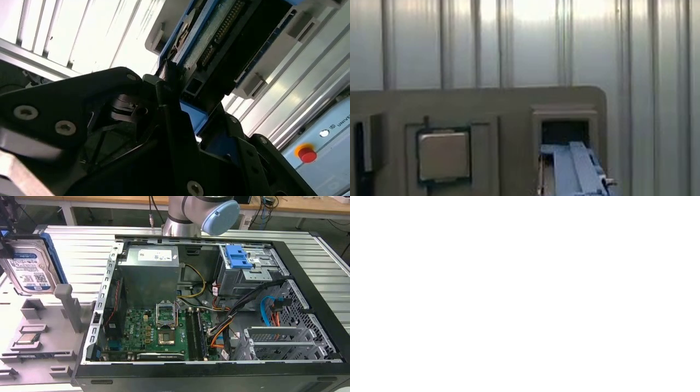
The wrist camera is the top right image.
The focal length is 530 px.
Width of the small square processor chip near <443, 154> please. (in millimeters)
33 millimeters
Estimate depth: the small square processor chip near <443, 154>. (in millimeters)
340 millimeters
